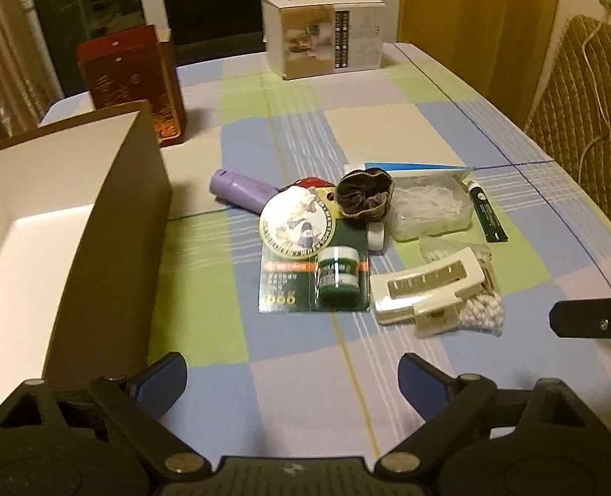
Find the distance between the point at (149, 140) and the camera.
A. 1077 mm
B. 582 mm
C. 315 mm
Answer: C. 315 mm
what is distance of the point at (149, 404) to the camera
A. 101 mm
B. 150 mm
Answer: A. 101 mm
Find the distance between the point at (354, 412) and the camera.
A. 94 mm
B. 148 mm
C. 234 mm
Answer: C. 234 mm
